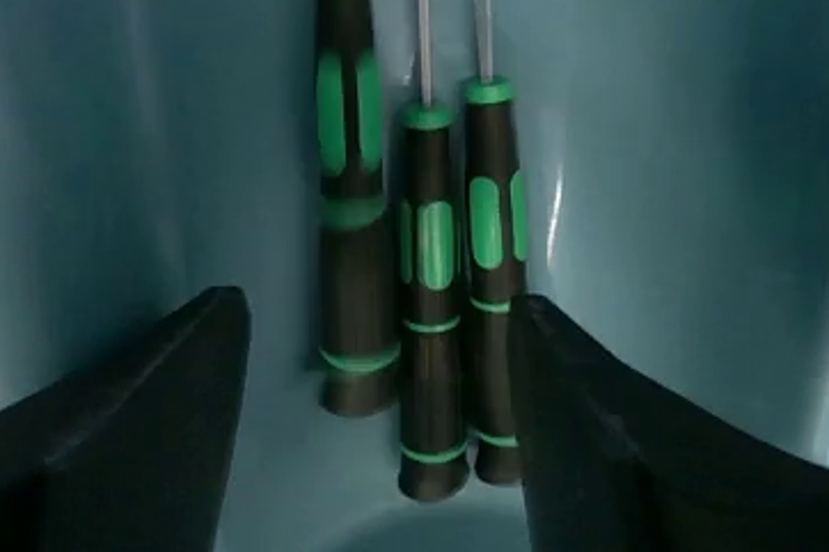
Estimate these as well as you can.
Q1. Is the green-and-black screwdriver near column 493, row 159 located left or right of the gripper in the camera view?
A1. right

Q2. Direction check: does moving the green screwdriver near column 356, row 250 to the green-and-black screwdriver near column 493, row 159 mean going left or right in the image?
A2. right

